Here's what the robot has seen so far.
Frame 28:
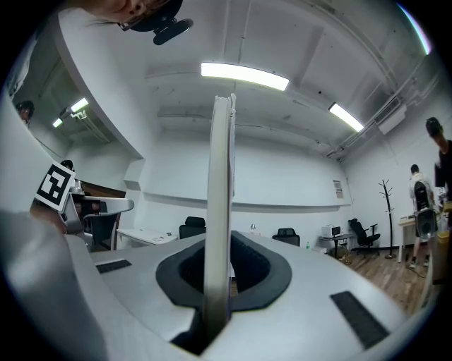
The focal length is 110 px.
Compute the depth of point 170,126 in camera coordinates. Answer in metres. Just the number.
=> 2.32
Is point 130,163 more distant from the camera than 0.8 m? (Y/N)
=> Y
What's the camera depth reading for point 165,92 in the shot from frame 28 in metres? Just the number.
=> 1.70
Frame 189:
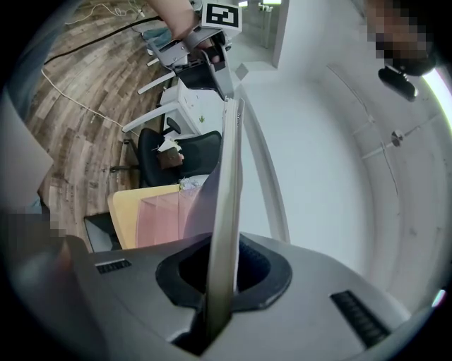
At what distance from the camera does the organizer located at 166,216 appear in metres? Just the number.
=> 0.27
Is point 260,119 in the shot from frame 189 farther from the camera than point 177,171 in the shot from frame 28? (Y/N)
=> N
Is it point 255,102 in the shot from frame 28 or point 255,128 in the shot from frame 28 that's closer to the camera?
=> point 255,102 in the shot from frame 28
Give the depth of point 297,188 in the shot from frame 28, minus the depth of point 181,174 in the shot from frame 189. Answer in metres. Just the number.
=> 1.08
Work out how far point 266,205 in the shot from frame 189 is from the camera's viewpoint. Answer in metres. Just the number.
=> 1.16
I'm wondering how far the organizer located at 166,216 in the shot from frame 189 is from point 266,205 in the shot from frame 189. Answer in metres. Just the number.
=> 1.10
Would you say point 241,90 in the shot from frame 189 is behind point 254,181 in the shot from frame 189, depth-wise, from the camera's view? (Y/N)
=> Y
